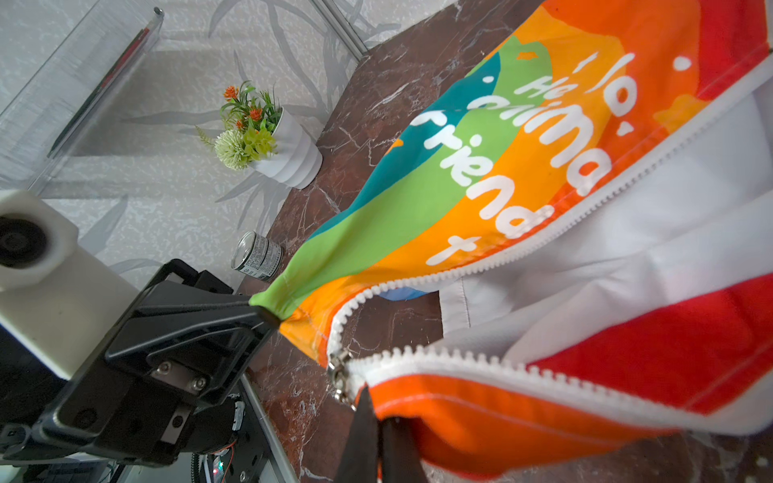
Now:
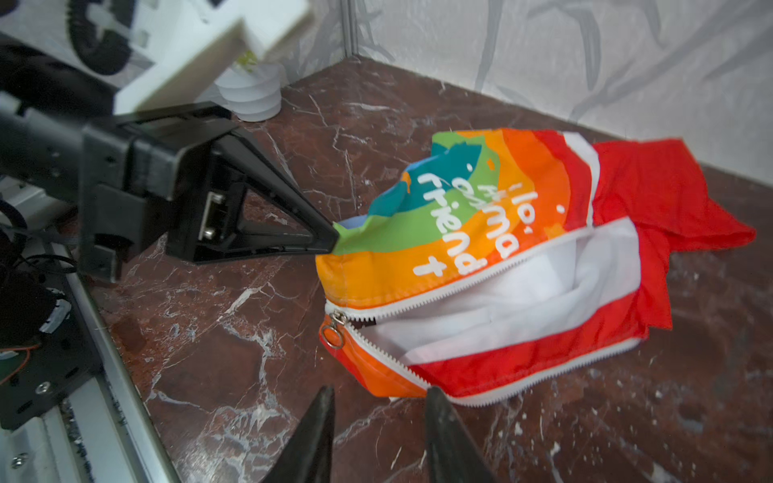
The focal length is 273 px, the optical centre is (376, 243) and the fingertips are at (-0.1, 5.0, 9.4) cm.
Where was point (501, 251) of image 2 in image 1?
[577, 185]
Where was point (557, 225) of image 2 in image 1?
[683, 98]
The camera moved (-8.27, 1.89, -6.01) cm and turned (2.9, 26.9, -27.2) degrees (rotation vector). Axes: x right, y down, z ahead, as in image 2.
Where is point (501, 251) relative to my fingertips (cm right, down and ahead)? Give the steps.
In image 1: (577, 185)
Lens distortion: small
Corrected for the turn = (577, 185) rotated by (-2.9, -26.9, 27.2) degrees = (425, 261)
Shift in x = 425 - 501 = -76 px
Pixels from centre = 425 - 376 = 49 px
Depth = (focal length × move right - pixels from centre × move ahead) / shift = (273 × (-8.27) - 49 × (-6.01)) / (-76) = (-2257.71 - (-294.49)) / (-76) = -1963.22 / (-76) = 25.8 cm
Right of the camera = (x - centre x) × depth / focal length = (501 - 376) × 25.8 / 273 = 11.8 cm
Down from the camera = (y - centre y) × depth / focal length = (251 - 243) × 25.8 / 273 = 0.8 cm
Offset = (right, down, depth) - fingertips = (11.8, 0.8, 25.8) - (-0.1, 5.0, 9.4) = (11.9, -4.2, 16.4) cm
Would the fingertips close on that exact spot? no
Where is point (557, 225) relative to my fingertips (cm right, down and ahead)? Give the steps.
In image 1: (683, 98)
Lens distortion: small
Corrected for the turn = (683, 98) rotated by (-2.9, -26.9, 27.2) degrees = (501, 238)
Shift in x = 501 - 557 = -56 px
Pixels from centre = 501 - 376 = 125 px
Depth = (focal length × move right - pixels from centre × move ahead) / shift = (273 × (-8.27) - 125 × (-6.01)) / (-56) = (-2257.71 - (-751.25)) / (-56) = -1506.46 / (-56) = 26.9 cm
Right of the camera = (x - centre x) × depth / focal length = (557 - 376) × 26.9 / 273 = 17.8 cm
Down from the camera = (y - centre y) × depth / focal length = (225 - 243) × 26.9 / 273 = -1.8 cm
Offset = (right, down, depth) - fingertips = (17.8, -1.8, 26.9) - (-0.1, 5.0, 9.4) = (17.9, -6.8, 17.5) cm
Would the fingertips close on that exact spot? no
